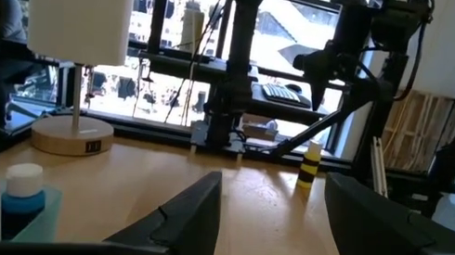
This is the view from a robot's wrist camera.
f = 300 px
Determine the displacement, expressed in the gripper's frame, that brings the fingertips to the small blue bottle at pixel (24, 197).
0.210 m to the left, then 0.092 m down, then 0.136 m forward
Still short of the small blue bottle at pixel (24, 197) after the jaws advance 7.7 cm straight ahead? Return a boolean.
true
